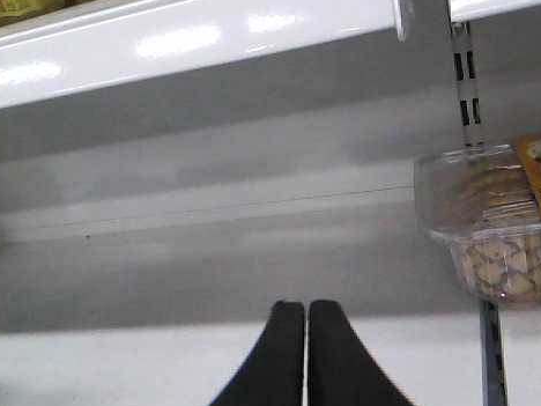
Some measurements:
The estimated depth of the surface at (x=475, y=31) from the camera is 53.7 centimeters.
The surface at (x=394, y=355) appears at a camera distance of 44.4 centimeters.
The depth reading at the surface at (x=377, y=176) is 64.9 centimeters.
